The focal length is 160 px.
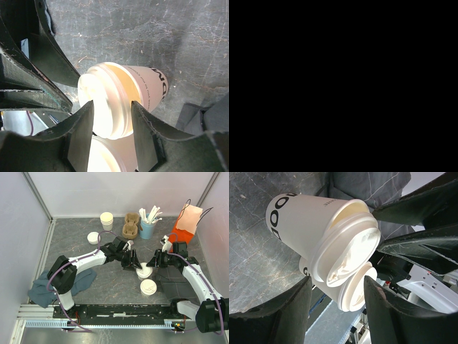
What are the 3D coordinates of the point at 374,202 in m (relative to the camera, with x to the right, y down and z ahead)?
(0.060, -0.106, 0.299)

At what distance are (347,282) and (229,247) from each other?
149mm

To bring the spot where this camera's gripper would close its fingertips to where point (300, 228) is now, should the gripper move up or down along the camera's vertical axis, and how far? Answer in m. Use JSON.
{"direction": "up", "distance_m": 0.048}

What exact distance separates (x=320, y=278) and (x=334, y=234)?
4.3cm

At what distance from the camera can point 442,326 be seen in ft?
0.136

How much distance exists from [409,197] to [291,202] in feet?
0.408

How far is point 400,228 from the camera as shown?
0.422 metres

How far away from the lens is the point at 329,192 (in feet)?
0.827

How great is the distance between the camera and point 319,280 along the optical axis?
146 millimetres

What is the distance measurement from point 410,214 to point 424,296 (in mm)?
280

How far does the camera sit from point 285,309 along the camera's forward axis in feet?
0.242

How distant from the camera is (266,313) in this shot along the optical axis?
0.214 feet

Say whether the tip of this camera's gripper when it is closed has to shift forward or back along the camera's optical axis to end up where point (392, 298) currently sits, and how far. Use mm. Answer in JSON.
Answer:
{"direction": "back", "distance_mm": 58}

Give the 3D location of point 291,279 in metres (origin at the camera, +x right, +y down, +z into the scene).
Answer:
(-0.095, 0.039, 0.278)

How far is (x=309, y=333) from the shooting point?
1.357 ft

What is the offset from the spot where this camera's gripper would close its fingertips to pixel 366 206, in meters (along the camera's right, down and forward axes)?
(0.029, -0.072, 0.011)

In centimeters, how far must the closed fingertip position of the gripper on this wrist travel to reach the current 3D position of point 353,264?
2.4

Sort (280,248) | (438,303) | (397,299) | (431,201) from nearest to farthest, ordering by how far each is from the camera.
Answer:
(397,299) → (431,201) → (280,248) → (438,303)

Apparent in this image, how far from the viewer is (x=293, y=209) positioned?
0.162 meters

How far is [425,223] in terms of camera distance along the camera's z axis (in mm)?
188

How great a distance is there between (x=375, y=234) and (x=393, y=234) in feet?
0.899

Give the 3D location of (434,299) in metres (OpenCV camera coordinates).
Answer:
(0.215, 0.098, 0.368)

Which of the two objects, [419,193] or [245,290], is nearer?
[419,193]

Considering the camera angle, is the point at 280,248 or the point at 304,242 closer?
the point at 304,242

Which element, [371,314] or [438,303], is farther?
[438,303]

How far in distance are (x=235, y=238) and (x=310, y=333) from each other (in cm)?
33.8

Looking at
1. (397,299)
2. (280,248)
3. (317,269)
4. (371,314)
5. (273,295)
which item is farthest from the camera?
(273,295)
